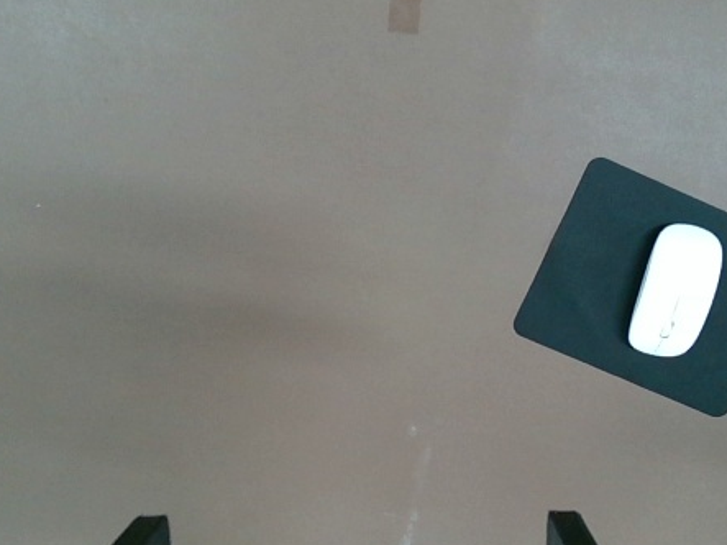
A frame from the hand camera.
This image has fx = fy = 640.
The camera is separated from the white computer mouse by 50.6 centimetres.
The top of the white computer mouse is 2.7 centimetres above the table.
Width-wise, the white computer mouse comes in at 6.0 centimetres.
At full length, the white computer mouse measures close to 10.7 centimetres.
